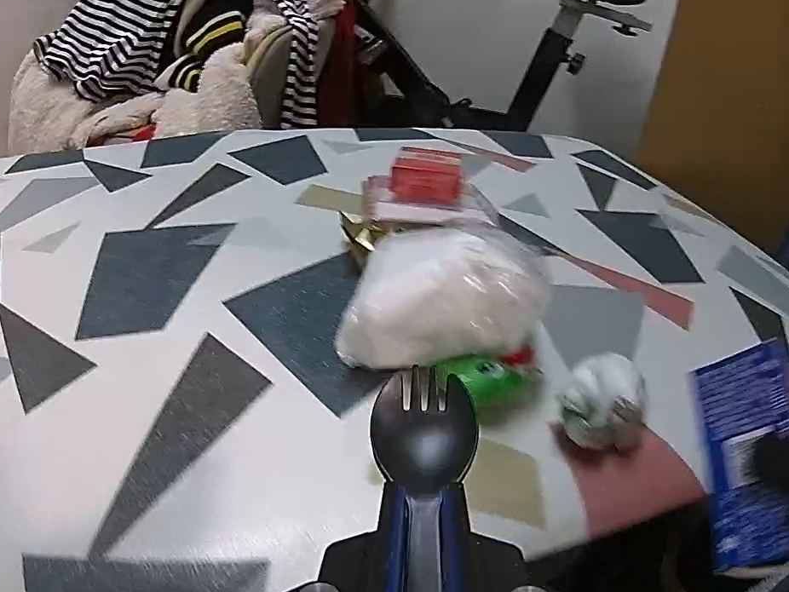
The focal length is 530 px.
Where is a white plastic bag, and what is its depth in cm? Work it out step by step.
Location: (444, 293)
Edges: (348, 306), (547, 281)
Size in the image = √((547 - 348)² + (306 - 281)²) = 201 px
Physical size ≈ 10.4 cm
Depth = focal length · physical size / size in the image = 530 · 10.4 / 201 = 27.4 cm
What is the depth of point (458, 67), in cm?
130.6
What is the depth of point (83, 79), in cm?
69.6
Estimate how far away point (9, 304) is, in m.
0.298
